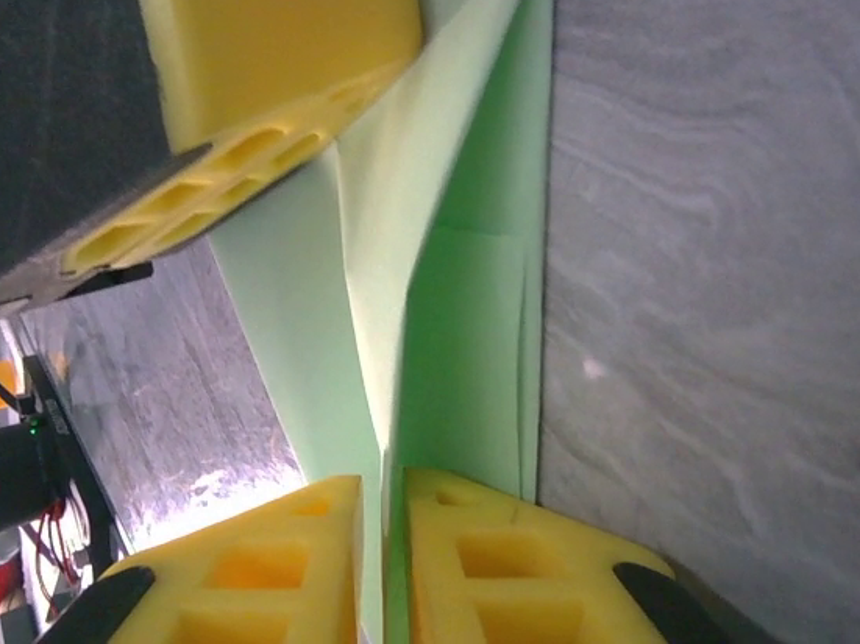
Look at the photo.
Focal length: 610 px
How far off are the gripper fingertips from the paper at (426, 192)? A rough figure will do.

It measures 5 cm.

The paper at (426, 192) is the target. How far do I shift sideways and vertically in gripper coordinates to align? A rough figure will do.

You'd move 1 cm to the right and 4 cm up.

